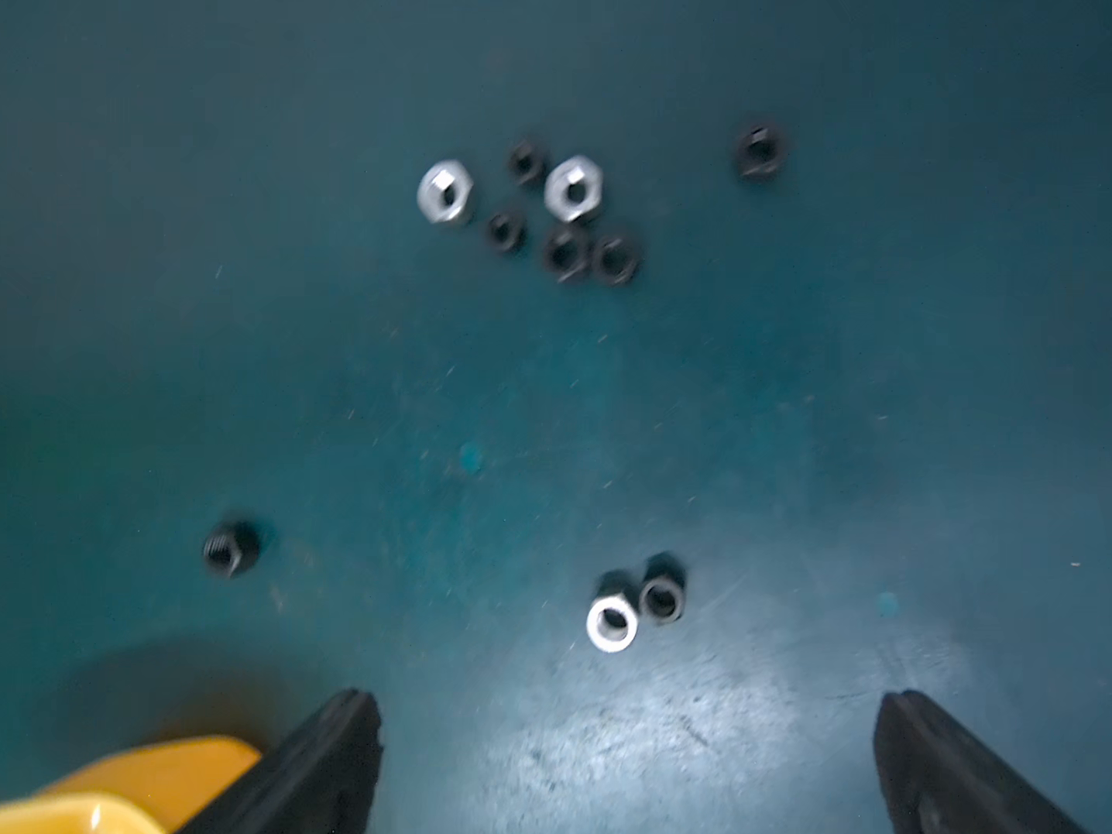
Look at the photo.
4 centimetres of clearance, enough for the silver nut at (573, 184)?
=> Yes.
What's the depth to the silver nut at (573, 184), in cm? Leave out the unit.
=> 25.2
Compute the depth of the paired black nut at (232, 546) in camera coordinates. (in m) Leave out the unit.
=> 0.289
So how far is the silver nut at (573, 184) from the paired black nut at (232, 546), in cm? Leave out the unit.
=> 25.9
